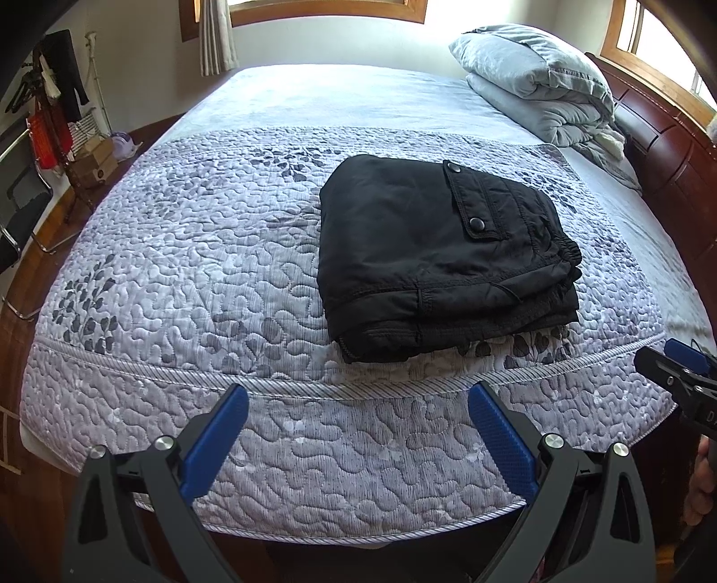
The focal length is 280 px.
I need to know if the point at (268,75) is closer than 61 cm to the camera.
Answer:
No
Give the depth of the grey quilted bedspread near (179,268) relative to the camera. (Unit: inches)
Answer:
12.3 in
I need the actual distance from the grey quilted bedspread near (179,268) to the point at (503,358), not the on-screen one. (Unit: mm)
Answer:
430 mm
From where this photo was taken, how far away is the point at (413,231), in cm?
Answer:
27.2 cm
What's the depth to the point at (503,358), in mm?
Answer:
292 mm
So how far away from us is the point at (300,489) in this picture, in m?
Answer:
0.203 m
